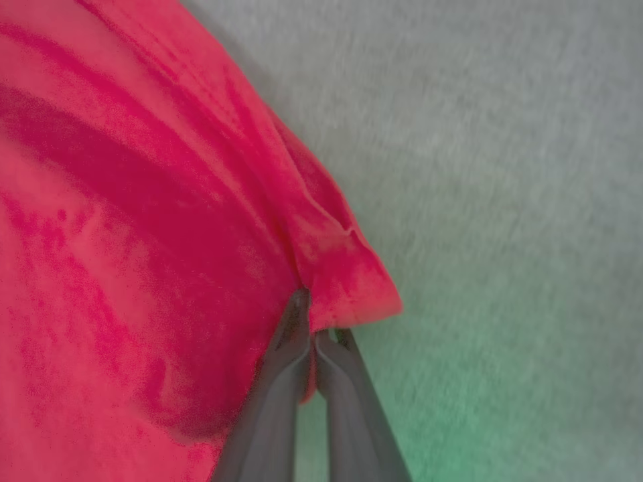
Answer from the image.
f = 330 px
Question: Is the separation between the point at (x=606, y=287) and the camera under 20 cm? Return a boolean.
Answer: true

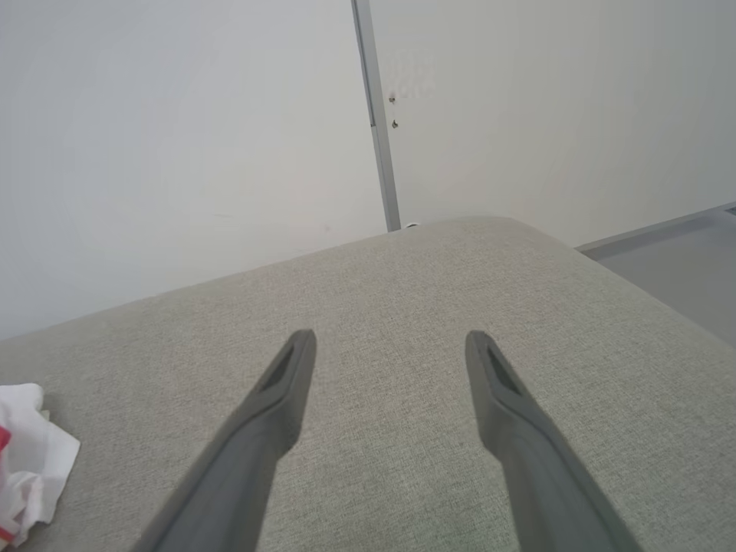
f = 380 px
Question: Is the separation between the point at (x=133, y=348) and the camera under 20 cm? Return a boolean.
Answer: false

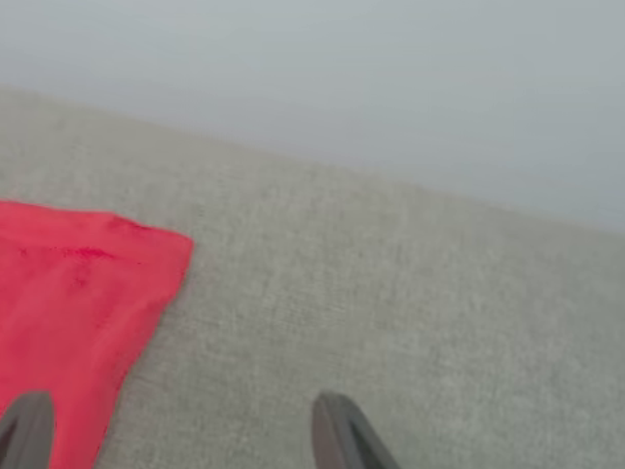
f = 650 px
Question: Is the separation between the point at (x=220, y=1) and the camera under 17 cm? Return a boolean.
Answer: false

